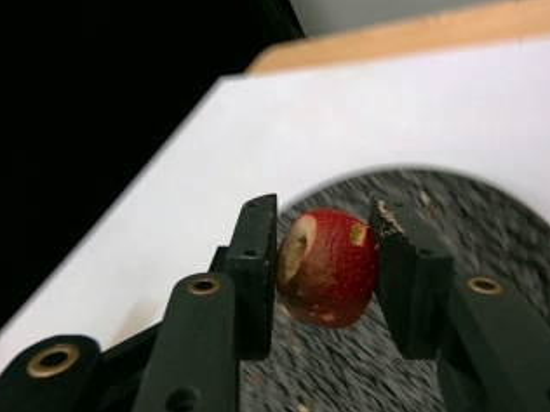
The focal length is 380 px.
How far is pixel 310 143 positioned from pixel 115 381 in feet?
0.987

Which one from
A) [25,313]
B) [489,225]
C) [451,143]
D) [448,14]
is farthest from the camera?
[25,313]

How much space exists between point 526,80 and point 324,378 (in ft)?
0.760

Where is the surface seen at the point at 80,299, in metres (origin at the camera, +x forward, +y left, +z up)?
(0.413, 0.207, -0.100)

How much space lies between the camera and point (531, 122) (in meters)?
0.222

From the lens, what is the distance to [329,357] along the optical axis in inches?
7.73

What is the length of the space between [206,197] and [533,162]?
0.290 meters

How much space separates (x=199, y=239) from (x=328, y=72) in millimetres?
228

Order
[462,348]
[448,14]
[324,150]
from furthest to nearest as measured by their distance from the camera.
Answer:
1. [448,14]
2. [324,150]
3. [462,348]

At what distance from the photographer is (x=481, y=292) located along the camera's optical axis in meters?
0.067

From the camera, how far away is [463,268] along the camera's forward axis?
0.177 meters

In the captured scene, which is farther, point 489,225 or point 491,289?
point 489,225

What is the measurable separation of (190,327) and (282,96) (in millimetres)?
406

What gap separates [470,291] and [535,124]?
8.12 inches

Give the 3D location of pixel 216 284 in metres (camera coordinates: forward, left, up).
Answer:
(0.074, 0.011, -0.015)

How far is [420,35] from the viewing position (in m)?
0.369

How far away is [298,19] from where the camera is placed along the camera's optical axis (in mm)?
2196

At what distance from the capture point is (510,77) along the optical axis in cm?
25.4

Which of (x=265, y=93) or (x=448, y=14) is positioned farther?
(x=265, y=93)

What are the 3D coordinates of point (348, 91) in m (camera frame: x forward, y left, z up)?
(0.365, -0.072, 0.112)

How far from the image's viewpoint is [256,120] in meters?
0.440

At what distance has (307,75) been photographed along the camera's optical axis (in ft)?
1.435

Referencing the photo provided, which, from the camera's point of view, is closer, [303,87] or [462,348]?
[462,348]
